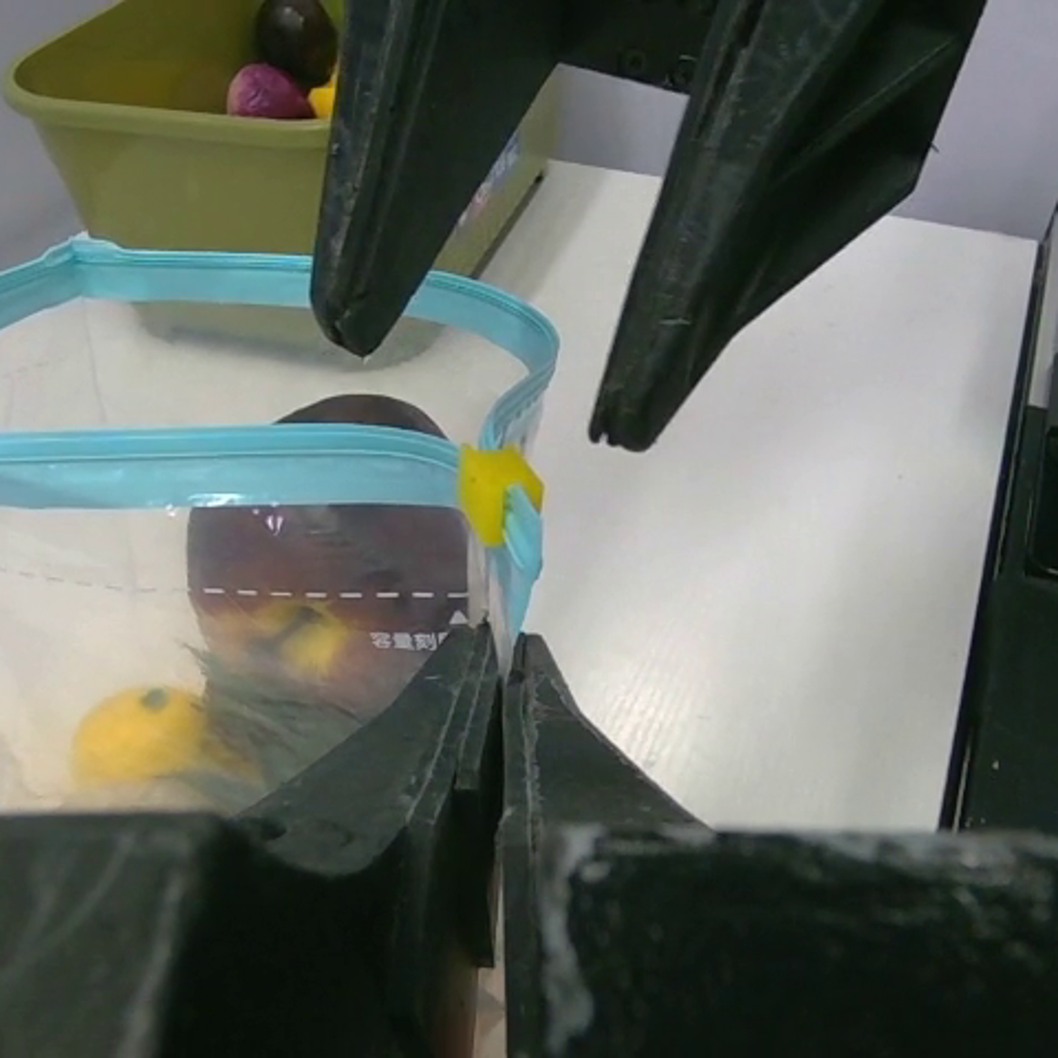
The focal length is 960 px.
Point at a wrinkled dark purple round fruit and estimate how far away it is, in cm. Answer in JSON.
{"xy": [265, 93], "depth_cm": 72.7}
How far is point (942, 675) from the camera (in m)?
0.439
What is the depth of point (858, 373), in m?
0.602
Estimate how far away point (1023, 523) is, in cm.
49.6
